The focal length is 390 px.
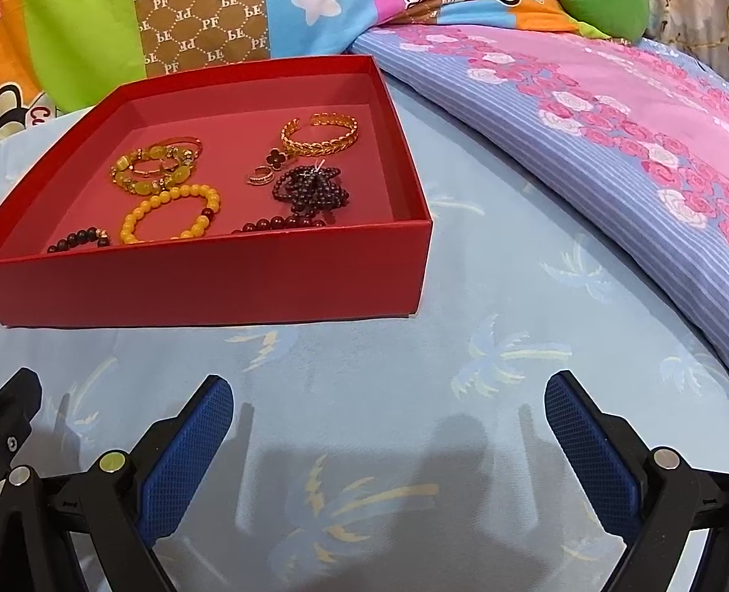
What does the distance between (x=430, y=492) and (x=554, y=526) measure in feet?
0.150

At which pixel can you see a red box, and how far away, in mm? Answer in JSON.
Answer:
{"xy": [200, 286], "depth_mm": 139}

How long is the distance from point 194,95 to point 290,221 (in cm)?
20.3

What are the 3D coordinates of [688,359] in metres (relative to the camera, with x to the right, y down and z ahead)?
(0.159, 0.035, 0.141)

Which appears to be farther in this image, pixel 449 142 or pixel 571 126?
pixel 449 142

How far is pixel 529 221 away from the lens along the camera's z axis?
0.209 m

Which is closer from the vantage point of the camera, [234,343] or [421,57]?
[234,343]

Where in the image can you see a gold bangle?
(320, 133)

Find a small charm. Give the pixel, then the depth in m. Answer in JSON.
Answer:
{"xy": [263, 174], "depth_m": 0.240}

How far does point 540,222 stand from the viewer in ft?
0.685

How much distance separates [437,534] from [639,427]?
0.304 ft

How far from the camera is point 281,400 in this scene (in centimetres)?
14.0

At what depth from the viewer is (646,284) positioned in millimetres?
174

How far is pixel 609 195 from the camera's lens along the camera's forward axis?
0.591 feet

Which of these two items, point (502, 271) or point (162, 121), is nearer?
point (502, 271)

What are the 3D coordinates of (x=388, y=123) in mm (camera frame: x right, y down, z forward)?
(13, -99, 207)

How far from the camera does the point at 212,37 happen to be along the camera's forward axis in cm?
31.6

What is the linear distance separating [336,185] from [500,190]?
0.104 metres

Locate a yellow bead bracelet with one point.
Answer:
(170,214)

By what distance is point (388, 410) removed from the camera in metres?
0.138

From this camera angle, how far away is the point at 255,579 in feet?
0.316

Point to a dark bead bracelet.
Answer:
(78, 240)
